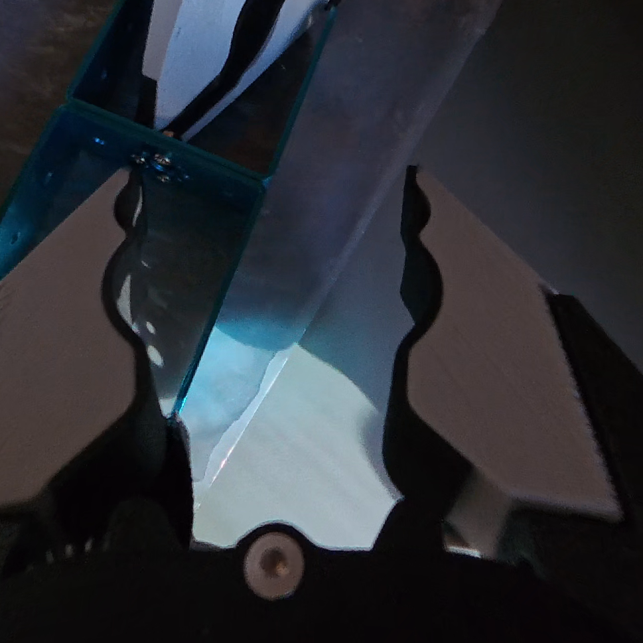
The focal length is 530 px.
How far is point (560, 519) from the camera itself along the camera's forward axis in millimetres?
68

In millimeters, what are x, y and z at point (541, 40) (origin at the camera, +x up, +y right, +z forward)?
(104, 79, 185)

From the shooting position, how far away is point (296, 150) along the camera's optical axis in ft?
0.524

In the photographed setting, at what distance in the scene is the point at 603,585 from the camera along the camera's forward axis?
0.062 m

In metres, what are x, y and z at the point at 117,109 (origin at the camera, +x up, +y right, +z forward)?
(0.062, -0.060, 0.142)

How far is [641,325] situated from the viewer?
0.603 feet

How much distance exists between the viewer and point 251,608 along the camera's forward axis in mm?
54

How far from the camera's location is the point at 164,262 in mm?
147

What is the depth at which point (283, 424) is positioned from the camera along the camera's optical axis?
0.503ft

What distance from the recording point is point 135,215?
11.2 cm

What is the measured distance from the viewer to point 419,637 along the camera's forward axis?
5.4 centimetres

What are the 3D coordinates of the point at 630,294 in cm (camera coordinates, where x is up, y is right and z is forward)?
(1.2, 9.9, 18.4)
